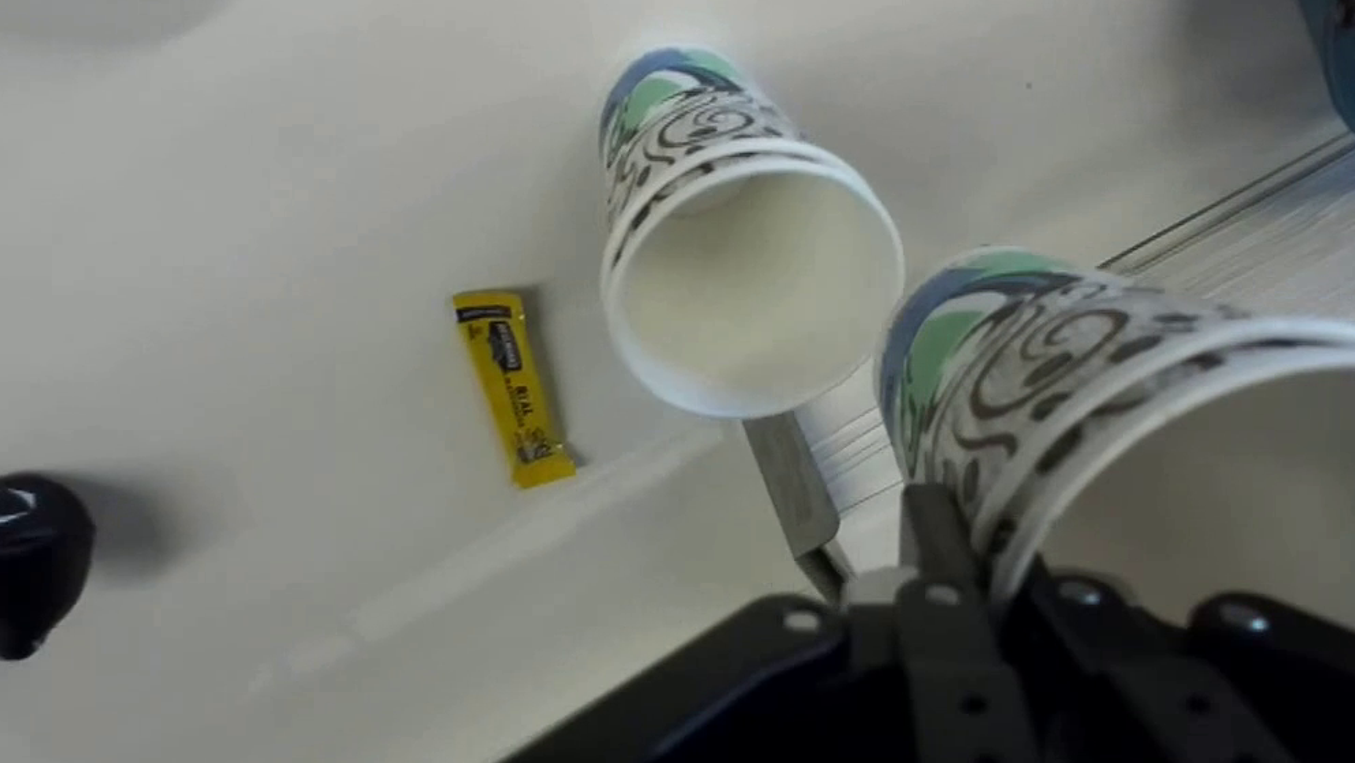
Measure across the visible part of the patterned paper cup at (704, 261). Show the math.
Real size ≈ 8.3 cm
Edges: (622, 355), (808, 143)
Apparent size = √((808 - 622)² + (355 - 143)²) = 282 px
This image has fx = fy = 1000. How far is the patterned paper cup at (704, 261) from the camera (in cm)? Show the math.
Distance = focal length · real size / apparent size = 1000 · 8.3 / 282 = 29.4 cm
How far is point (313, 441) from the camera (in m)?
0.431
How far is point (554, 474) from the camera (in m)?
0.469
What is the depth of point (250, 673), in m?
0.512
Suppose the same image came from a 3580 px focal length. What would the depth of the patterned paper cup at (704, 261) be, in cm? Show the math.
Distance = focal length · real size / apparent size = 3580 · 8.3 / 282 = 105.4 cm
